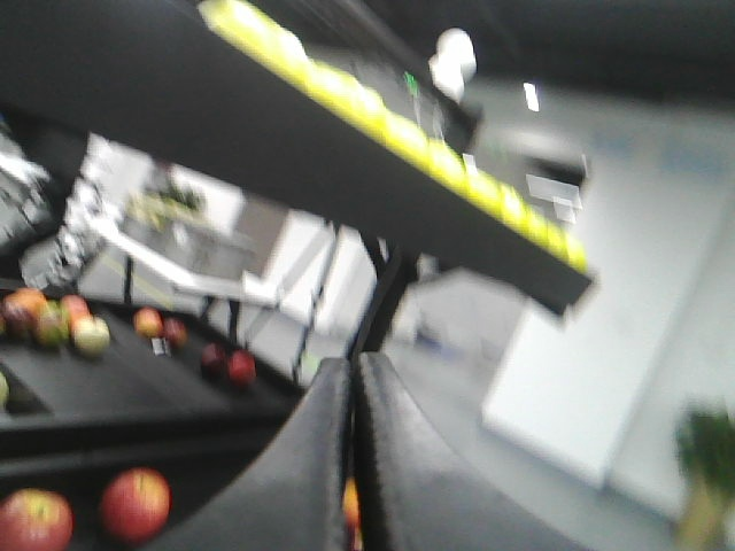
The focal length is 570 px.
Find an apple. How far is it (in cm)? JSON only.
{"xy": [136, 499], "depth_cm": 81.2}
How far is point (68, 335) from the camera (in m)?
1.473
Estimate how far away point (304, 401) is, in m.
0.095
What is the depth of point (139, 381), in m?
1.385
